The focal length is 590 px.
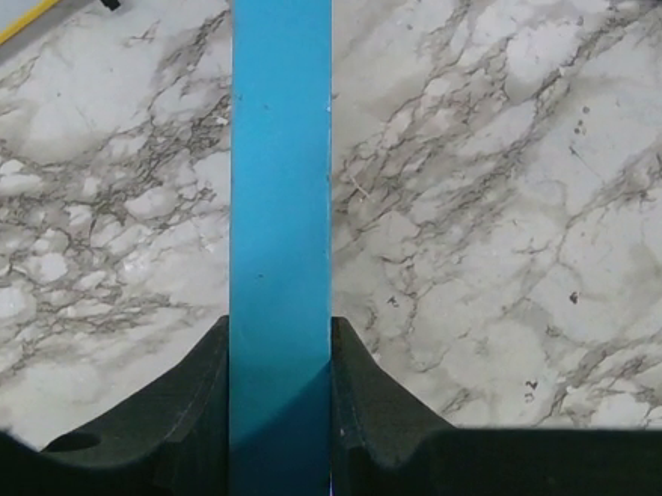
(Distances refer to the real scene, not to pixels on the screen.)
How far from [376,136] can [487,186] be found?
10.0 cm

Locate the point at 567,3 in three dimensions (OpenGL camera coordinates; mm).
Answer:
(194, 201, -490)

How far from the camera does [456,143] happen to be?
481 millimetres

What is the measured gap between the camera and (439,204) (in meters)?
0.48

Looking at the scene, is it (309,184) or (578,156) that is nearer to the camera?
(309,184)

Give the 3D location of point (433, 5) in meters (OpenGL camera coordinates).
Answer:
(0.082, 0.195, -0.478)

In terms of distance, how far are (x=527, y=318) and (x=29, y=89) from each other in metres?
0.43

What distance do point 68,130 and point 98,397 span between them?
0.21 meters

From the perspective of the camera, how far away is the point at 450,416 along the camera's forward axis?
1.587 ft

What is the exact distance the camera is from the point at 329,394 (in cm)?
11.1

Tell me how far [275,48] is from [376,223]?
363 mm

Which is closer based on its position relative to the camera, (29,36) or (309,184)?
(309,184)

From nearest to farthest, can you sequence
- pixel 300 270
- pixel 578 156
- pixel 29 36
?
pixel 300 270
pixel 29 36
pixel 578 156

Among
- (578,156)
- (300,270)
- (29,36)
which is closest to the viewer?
(300,270)

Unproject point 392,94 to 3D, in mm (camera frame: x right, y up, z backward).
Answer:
(49, 123, -475)

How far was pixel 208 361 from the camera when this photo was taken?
0.11 metres

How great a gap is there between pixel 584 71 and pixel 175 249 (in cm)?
36.3

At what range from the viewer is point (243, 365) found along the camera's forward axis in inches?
4.31

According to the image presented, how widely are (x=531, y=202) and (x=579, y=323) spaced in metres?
0.11

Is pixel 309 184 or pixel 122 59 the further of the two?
pixel 122 59

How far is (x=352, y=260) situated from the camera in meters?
0.47

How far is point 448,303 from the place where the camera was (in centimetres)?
48.2

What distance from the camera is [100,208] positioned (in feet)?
1.48
